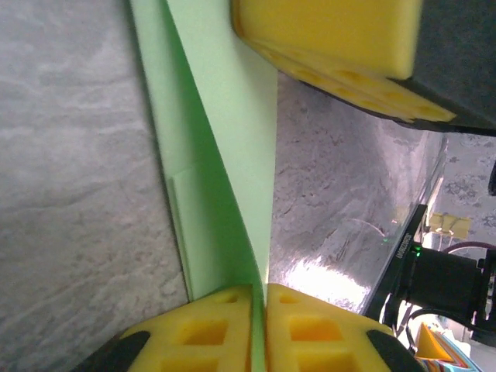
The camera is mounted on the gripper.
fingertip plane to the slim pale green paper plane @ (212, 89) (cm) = 0.6
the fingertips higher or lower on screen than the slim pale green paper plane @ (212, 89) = lower
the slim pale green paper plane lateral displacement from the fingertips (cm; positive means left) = 1.1
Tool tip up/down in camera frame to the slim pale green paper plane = up
